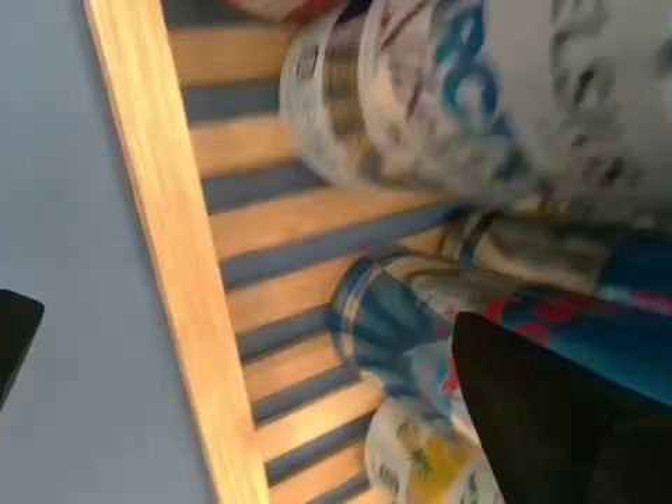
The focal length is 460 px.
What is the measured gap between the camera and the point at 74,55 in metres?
0.120

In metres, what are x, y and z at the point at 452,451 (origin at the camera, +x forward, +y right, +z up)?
(0.150, 0.038, -0.065)

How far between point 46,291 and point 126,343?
0.029 metres

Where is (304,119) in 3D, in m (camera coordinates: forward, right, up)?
(0.126, -0.009, 0.037)

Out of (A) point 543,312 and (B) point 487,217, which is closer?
(A) point 543,312

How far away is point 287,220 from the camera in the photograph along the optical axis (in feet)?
0.490

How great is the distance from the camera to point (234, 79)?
0.429 feet

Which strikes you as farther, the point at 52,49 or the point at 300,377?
the point at 300,377

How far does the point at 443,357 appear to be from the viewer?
12.8cm

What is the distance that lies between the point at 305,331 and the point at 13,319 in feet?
0.327

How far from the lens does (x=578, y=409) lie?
69 mm

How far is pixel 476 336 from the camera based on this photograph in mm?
96

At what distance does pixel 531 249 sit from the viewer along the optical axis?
15.6cm

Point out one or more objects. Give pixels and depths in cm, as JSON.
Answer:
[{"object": "blue canned beverage", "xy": [583, 315], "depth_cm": 11.2}]

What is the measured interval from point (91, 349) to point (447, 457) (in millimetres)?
119

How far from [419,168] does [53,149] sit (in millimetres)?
100

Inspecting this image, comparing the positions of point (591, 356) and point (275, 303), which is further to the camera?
point (275, 303)

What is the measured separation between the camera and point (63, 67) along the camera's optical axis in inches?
4.69
